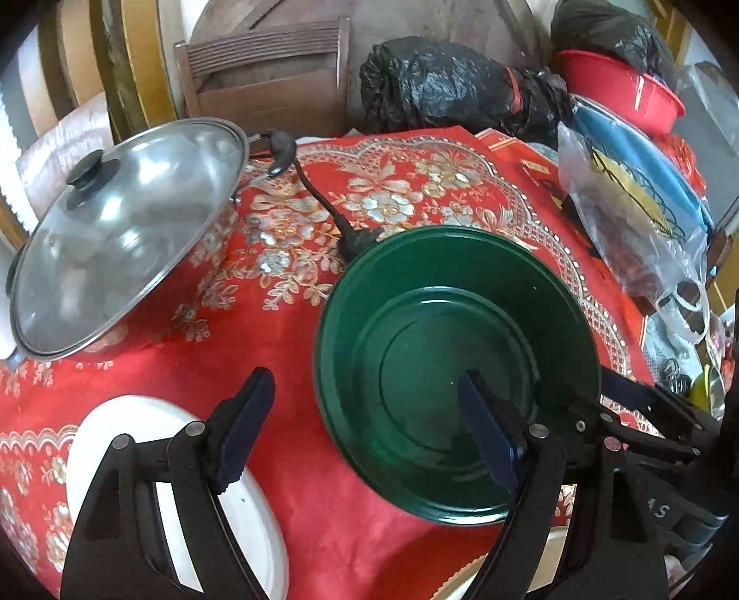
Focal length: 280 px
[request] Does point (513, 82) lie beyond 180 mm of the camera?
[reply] Yes.
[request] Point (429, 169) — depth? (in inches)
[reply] The depth is 12.2 in.
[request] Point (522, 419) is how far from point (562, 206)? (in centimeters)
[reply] Estimated: 35.6 cm.
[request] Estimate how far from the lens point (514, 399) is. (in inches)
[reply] That's 7.1 in.
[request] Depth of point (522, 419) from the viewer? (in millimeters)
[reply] Estimated at 75 mm.
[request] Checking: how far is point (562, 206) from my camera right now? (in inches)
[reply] Point (562, 206) sits about 12.0 in away.
